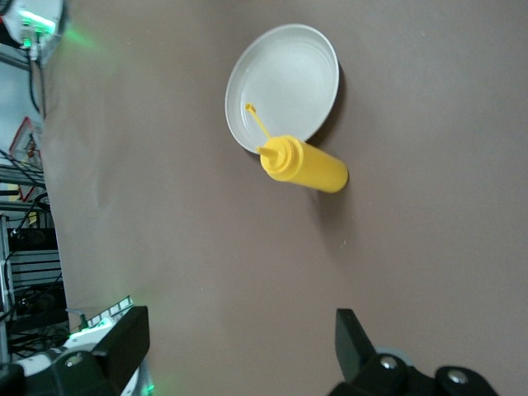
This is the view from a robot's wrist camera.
[request] Next target the yellow bottle: what gripper-frame move gets the fingertips there? Answer in inches.
[reply] Right by 1.5 inches, up by 3.1 inches and forward by 6.3 inches
